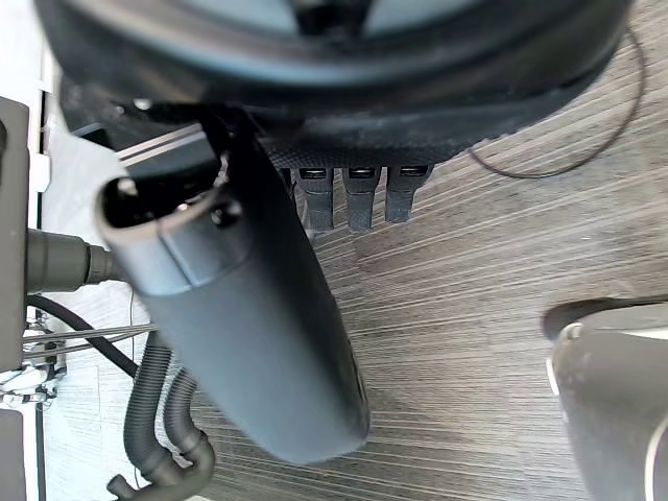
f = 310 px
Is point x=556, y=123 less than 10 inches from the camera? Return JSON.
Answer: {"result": false}
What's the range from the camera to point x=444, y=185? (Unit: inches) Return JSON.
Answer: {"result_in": 23.8}
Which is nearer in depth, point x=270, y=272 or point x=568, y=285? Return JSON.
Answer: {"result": "point x=270, y=272"}
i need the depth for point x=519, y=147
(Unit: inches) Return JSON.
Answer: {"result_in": 20.9}
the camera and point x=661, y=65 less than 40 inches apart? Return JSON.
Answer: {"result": true}
